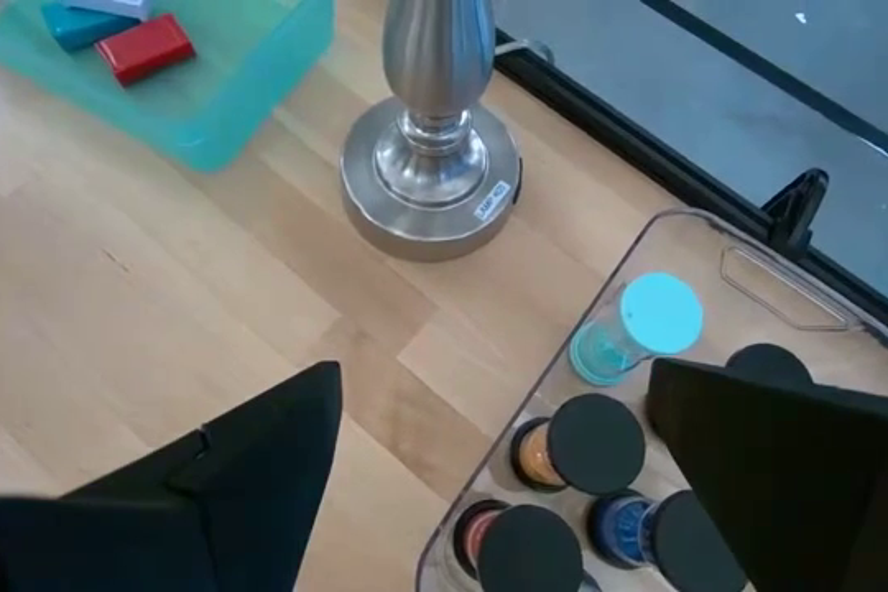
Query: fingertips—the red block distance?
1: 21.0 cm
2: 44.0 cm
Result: 2: 44.0 cm
